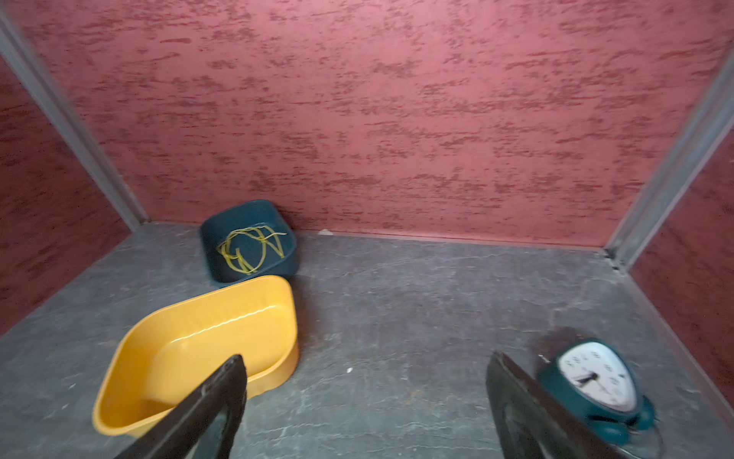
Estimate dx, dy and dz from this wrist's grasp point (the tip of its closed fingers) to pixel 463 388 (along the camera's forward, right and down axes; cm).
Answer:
(25.5, 13.7, 16.0)

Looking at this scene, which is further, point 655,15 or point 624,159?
point 624,159

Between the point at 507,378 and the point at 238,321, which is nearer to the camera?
the point at 507,378

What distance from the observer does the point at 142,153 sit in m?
0.626

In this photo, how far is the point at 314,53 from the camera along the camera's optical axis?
0.424 m

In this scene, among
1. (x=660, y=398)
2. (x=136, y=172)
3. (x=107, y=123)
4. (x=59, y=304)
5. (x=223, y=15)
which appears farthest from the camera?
(x=136, y=172)

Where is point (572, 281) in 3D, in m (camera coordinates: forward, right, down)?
(0.463, 0.377, 0.098)

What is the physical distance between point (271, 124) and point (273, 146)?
1.75 inches

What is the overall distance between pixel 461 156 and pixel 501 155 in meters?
0.068

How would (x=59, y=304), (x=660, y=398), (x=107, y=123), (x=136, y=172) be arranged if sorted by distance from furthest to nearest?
(x=136, y=172)
(x=107, y=123)
(x=59, y=304)
(x=660, y=398)

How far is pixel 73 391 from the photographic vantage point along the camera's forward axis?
1.282 feet

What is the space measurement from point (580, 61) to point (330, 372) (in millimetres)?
558

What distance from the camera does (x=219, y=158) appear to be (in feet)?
1.921

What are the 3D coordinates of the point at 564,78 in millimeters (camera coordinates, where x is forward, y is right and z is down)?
(388, 304, -203)

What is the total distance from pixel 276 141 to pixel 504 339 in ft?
1.735

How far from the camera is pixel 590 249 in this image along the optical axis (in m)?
0.526

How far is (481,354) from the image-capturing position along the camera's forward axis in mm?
381

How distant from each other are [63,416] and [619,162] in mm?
937

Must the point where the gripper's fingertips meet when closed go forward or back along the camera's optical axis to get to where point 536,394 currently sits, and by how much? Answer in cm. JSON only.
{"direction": "back", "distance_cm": 2.6}

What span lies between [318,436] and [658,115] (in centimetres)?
65.4

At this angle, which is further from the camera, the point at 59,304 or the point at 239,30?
the point at 59,304

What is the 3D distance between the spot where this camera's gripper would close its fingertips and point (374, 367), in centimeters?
32.2

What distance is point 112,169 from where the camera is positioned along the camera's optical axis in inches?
26.27

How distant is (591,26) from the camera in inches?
13.77

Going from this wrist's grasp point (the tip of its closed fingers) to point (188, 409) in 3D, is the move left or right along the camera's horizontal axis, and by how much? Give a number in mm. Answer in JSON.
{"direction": "left", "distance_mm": 47}

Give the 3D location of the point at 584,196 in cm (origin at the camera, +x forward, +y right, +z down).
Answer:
(48.6, 41.8, -4.7)

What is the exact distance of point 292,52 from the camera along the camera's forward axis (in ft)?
1.410
